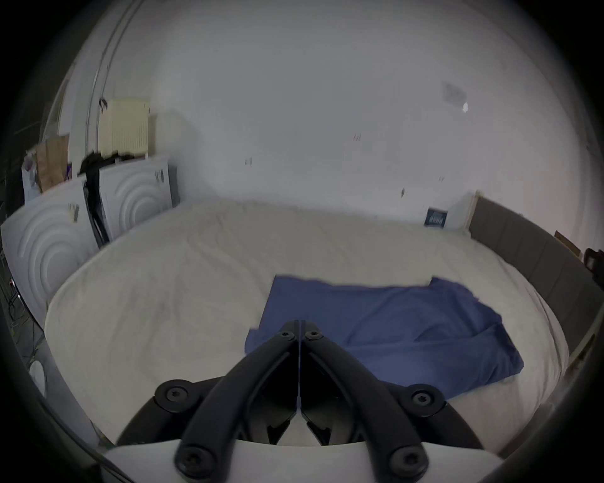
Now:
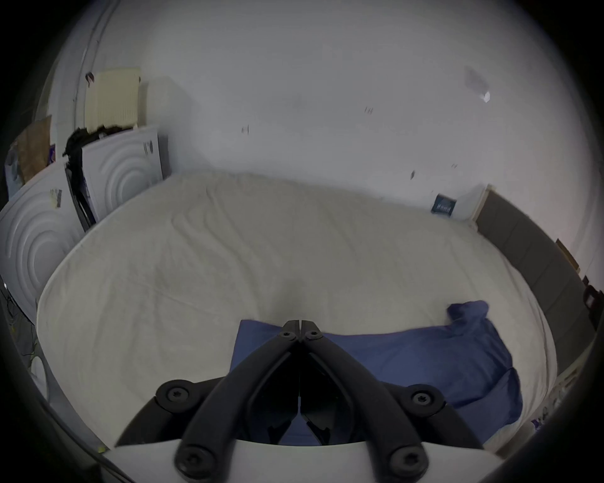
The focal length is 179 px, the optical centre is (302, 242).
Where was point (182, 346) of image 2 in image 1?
[200, 337]
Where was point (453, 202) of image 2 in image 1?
[444, 213]
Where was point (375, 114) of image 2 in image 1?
[363, 141]
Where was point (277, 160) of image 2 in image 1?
[278, 189]
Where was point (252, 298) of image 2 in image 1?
[262, 298]
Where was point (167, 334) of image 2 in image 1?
[186, 328]
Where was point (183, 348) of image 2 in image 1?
[200, 339]
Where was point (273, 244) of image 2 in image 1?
[278, 257]
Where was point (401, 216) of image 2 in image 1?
[394, 231]
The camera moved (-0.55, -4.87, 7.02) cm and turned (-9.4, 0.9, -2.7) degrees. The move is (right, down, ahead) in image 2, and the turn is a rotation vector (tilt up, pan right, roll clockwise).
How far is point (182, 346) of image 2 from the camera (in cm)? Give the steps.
Same point in image 1: (200, 337)
Lens distortion: too large to triangulate
Depth ≈ 21.7 cm
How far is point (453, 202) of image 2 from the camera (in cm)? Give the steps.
Same point in image 1: (444, 213)
Lens distortion: too large to triangulate
Depth ≈ 88.8 cm
